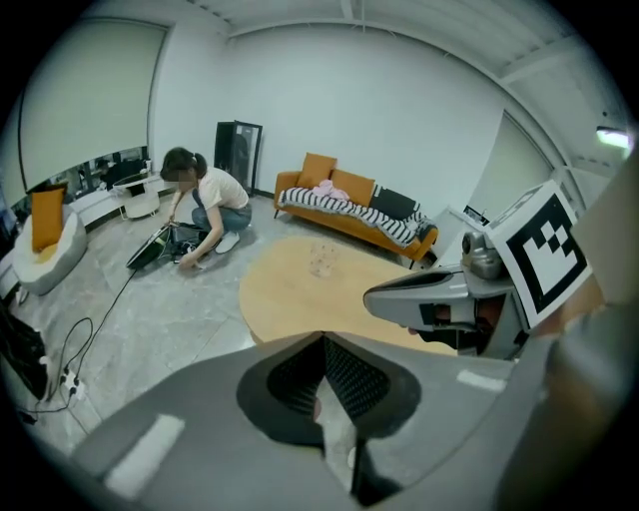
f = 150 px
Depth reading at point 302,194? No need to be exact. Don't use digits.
one hundred forty-seven centimetres

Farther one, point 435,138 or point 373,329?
point 435,138

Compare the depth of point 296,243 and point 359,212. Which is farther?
point 359,212

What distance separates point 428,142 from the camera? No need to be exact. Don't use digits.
one hundred twenty-seven centimetres

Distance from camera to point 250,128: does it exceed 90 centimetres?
yes

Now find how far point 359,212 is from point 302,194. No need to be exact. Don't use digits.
sixty-one centimetres

